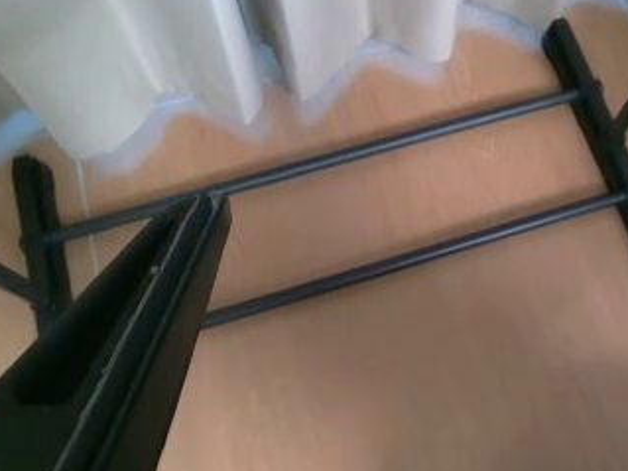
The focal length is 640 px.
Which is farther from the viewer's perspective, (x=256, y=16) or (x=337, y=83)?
(x=337, y=83)

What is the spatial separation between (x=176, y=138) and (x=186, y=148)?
2.1cm

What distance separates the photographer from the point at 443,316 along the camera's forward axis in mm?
793

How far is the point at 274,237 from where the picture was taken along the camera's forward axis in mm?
852

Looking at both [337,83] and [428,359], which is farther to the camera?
[337,83]

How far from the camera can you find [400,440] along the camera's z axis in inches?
29.35

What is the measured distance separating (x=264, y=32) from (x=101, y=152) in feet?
0.912

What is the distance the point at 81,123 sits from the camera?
2.688 ft

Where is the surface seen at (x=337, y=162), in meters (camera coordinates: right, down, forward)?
(0.035, -0.099, 0.872)

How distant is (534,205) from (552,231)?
42 mm

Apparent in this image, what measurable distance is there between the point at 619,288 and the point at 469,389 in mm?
237

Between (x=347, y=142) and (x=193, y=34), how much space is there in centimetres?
25.6

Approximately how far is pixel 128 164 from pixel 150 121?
7.0 cm

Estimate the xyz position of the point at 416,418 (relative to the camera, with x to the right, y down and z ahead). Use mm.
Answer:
(123, 217, 753)

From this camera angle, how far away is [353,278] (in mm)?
807

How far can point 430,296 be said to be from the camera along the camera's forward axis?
31.62 inches

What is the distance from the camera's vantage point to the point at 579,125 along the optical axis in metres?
0.864

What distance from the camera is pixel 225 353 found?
805 millimetres

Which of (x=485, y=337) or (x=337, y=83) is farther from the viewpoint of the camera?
(x=337, y=83)

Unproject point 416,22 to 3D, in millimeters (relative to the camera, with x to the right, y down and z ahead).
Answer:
(133, -274, 816)

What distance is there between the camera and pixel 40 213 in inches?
34.17
